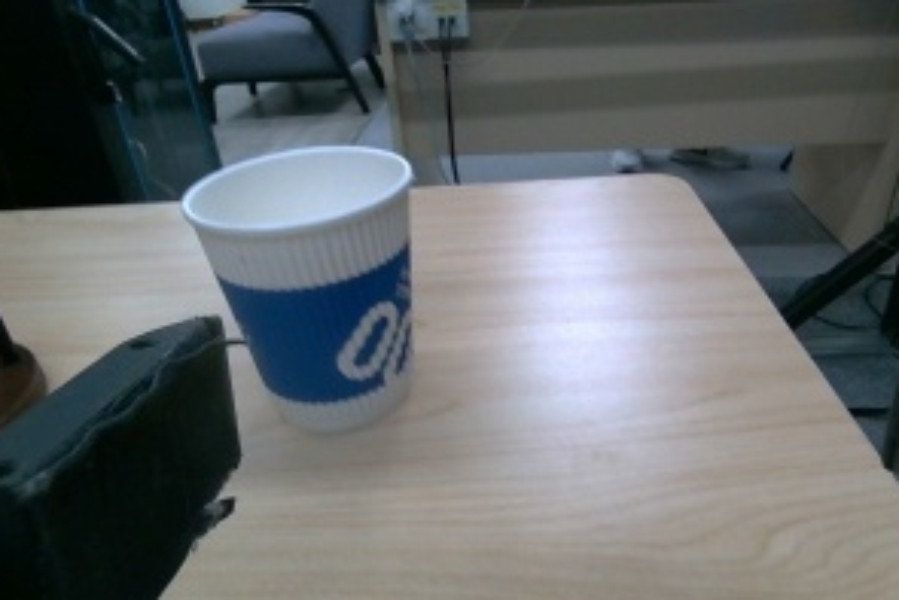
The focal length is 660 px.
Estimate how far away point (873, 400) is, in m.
1.228
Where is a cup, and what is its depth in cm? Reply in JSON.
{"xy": [315, 281], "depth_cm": 21.5}
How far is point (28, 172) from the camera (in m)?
1.297
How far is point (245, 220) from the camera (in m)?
0.256
